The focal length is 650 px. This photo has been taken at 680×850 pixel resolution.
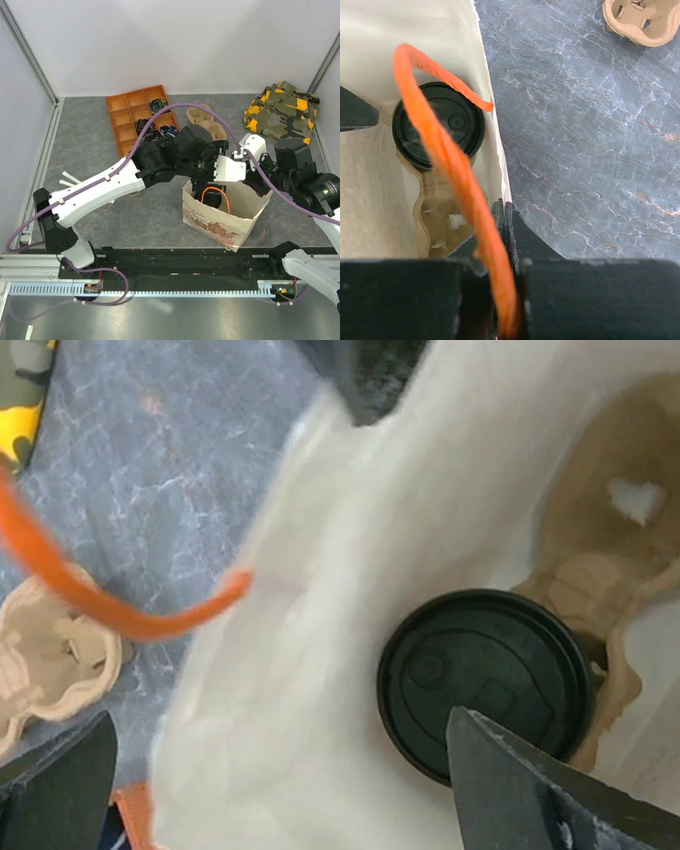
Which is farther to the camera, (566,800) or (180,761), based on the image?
(180,761)

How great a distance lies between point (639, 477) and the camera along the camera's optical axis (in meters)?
0.366

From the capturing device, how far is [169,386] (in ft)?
1.575

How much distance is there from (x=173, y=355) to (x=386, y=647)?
1.026ft

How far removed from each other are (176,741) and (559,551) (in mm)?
280

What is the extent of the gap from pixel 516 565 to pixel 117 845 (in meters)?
0.318

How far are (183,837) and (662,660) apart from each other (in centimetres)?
29.4

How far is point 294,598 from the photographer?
181 millimetres

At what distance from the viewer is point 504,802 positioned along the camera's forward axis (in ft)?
0.364

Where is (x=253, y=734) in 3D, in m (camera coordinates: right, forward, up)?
(-0.025, 0.187, -0.041)

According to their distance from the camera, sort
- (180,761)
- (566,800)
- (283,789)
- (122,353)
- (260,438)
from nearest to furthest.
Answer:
(566,800) → (180,761) → (283,789) → (260,438) → (122,353)

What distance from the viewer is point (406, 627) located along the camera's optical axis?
28.0cm

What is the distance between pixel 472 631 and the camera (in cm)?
27.1

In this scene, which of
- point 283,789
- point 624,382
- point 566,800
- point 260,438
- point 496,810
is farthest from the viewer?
point 260,438

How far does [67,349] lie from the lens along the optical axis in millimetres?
517

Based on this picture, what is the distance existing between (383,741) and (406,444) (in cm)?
13.9

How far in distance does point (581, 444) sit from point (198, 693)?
299 millimetres

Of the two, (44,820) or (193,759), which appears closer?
(44,820)

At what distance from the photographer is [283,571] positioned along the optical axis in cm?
16.9

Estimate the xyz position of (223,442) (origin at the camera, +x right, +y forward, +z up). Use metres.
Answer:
(-0.082, 0.462, 0.107)

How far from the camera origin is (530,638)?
264 millimetres

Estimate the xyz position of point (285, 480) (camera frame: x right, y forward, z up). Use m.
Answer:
(-0.013, 0.154, 0.027)

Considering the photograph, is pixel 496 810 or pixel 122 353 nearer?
pixel 496 810
